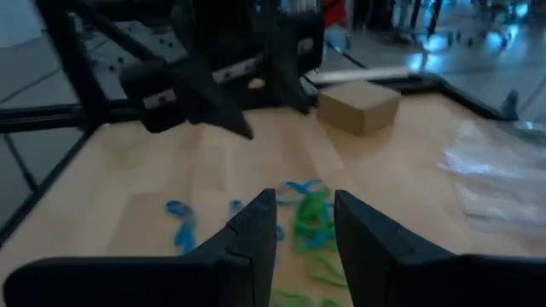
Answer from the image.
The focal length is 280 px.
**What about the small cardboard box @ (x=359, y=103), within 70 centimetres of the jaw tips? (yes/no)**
yes

